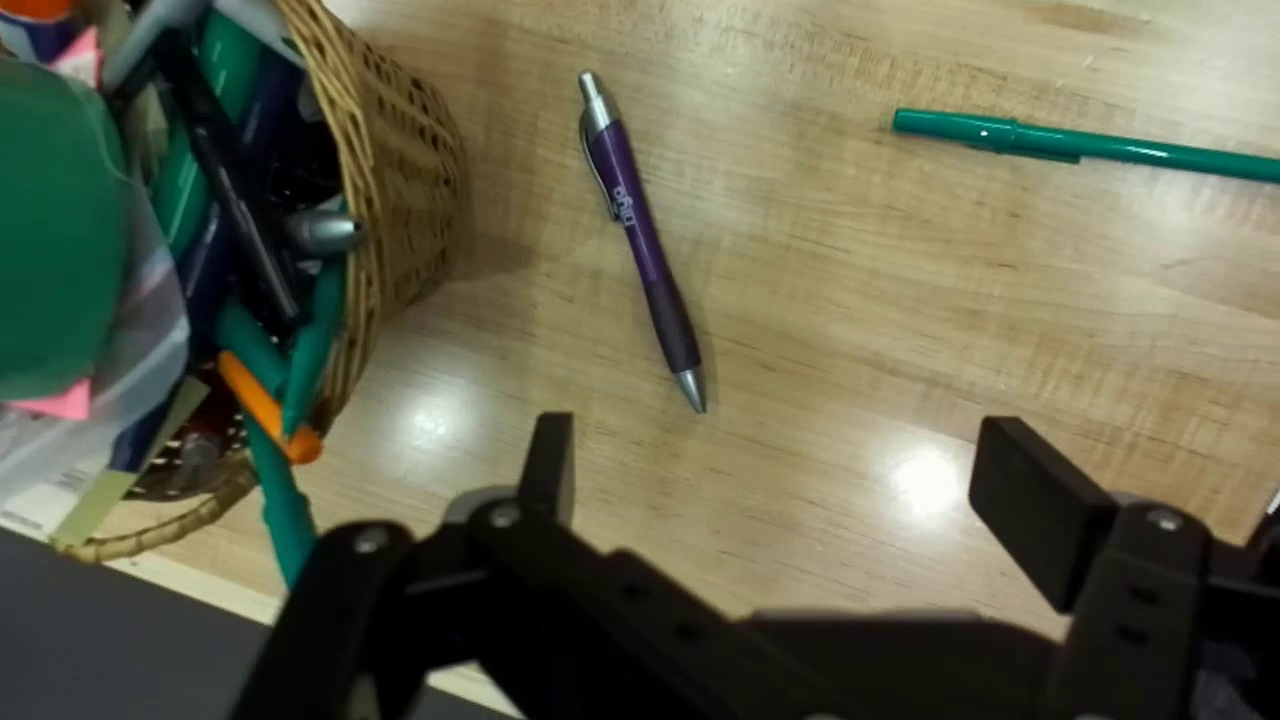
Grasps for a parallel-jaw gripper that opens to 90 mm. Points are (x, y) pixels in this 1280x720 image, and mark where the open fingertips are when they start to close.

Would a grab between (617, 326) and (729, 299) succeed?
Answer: Yes

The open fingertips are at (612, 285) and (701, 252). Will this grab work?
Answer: Yes

